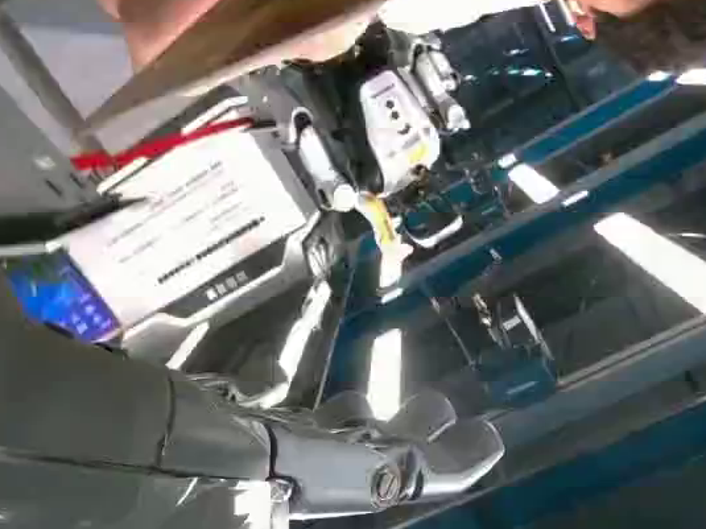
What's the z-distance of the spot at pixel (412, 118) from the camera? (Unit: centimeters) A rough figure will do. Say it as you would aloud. two hundred six centimetres
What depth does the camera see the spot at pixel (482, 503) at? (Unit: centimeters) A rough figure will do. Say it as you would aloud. two hundred fourteen centimetres
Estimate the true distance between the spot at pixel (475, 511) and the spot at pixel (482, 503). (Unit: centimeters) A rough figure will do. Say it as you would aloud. four centimetres
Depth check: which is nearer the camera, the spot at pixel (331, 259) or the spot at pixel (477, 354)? the spot at pixel (477, 354)
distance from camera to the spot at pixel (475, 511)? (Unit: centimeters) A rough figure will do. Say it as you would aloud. two hundred fifteen centimetres
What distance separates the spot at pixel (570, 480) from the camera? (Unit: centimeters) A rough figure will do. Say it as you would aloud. two hundred nine centimetres
